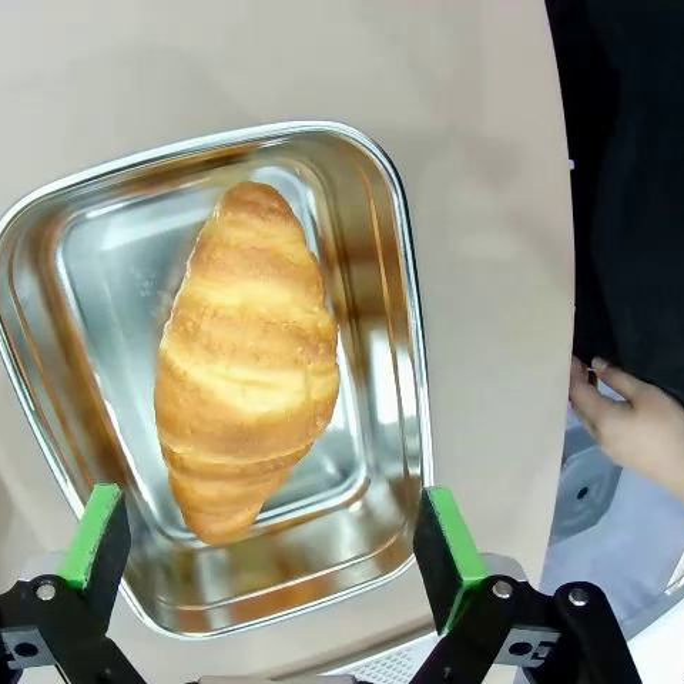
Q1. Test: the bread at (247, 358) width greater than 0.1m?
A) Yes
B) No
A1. B

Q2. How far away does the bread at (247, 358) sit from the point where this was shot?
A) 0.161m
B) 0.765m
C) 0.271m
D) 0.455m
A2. A

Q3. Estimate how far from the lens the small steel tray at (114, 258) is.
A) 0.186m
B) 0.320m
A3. A

